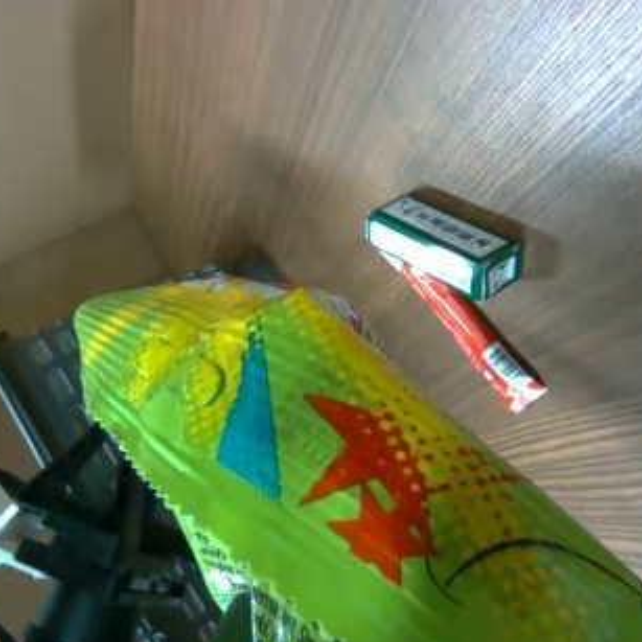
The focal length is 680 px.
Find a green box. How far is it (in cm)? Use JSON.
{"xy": [417, 233], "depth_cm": 39.5}
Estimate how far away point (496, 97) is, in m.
0.335
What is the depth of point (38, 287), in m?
0.946
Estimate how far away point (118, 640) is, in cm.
36.1
